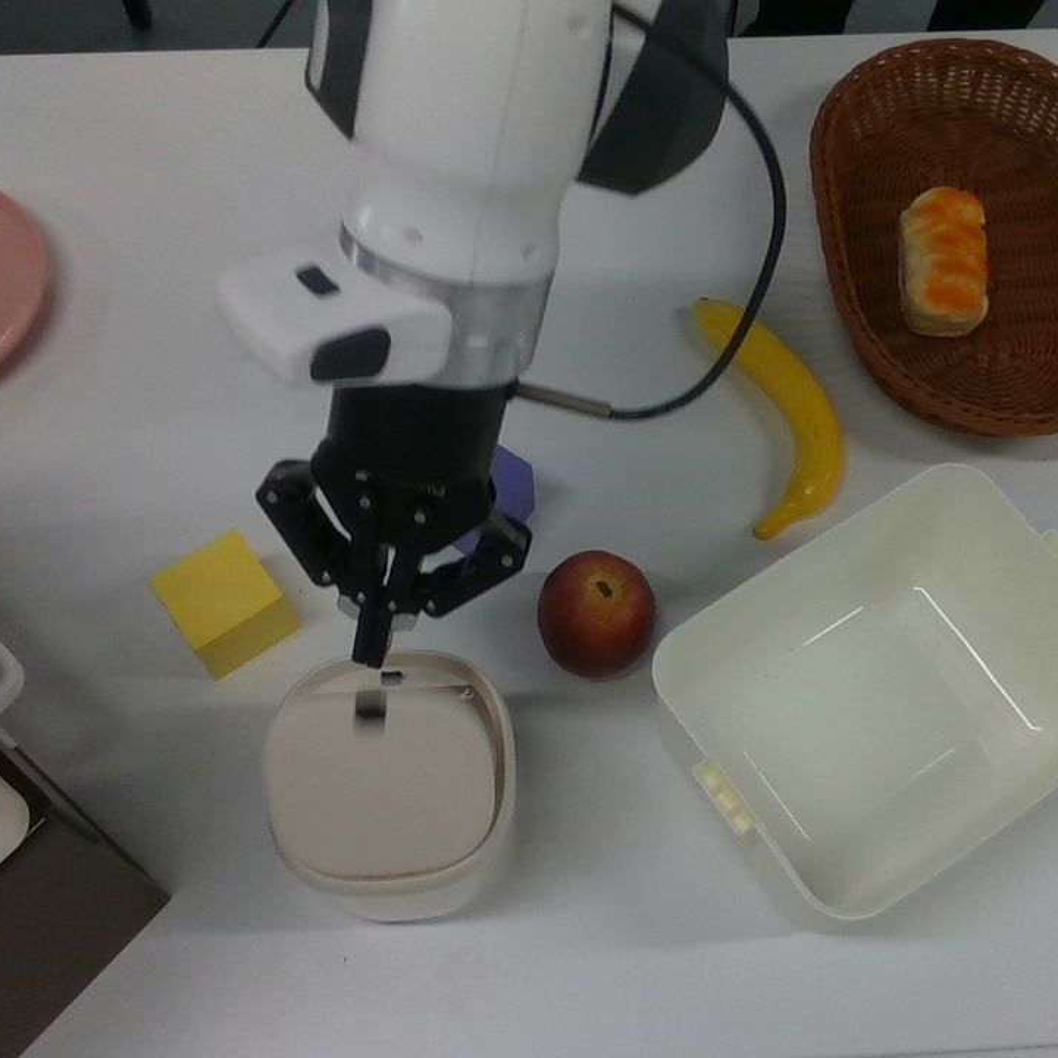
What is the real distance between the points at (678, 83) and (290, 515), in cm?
25.8
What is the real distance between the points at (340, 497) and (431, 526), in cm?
4.5
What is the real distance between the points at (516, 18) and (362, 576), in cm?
27.6
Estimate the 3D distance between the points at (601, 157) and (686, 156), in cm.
4.2
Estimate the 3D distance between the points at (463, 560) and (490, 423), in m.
0.095
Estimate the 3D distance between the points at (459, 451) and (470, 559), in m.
0.084
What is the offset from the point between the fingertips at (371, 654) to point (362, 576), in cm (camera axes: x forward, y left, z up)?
-4.3, -0.4, 4.1
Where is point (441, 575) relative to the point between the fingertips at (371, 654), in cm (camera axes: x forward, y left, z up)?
-2.4, -3.9, 4.1
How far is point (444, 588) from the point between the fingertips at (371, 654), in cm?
7.1
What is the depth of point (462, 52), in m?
0.446
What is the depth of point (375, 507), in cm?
58.7
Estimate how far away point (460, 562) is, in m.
0.629
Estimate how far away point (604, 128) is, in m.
0.561
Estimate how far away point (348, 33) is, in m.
0.501
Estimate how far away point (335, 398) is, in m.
0.562
